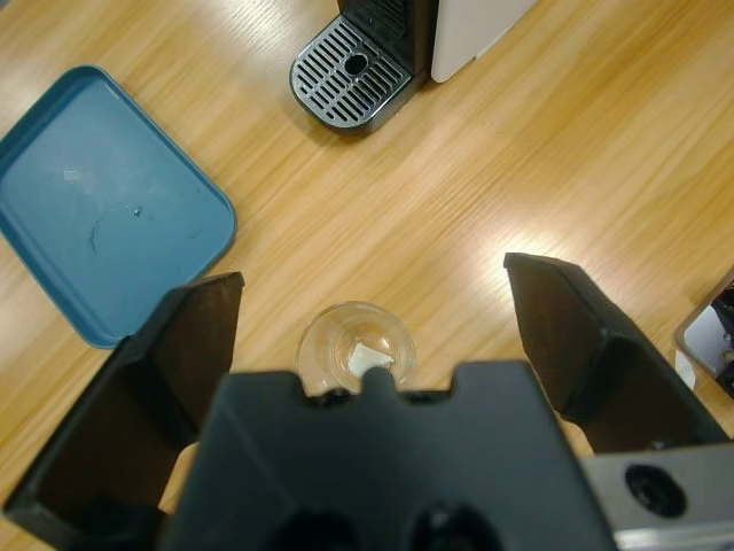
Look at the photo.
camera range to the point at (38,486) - 5.1cm.
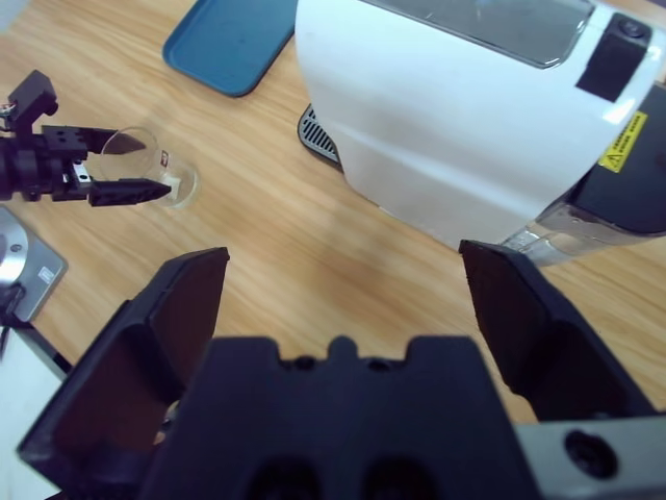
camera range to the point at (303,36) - 19.3cm.
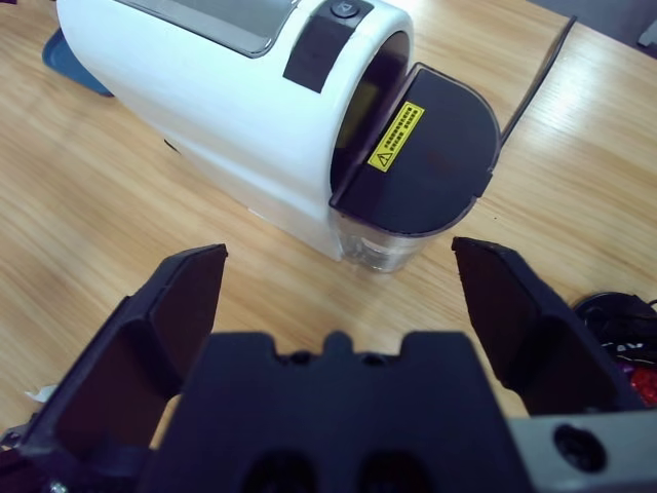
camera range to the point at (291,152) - 15.4cm.
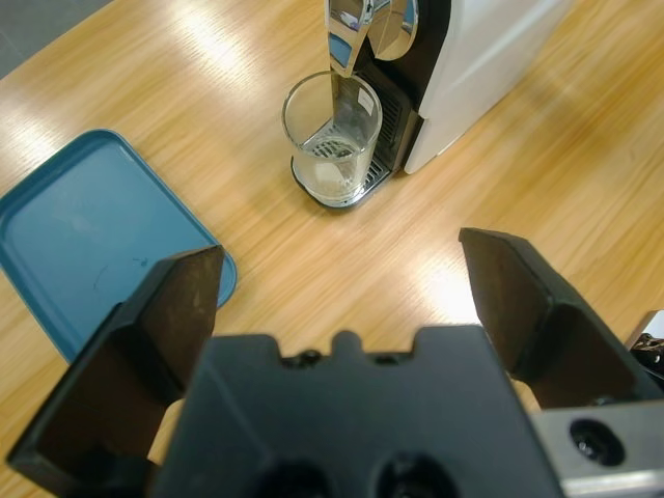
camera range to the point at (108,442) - 6.6cm.
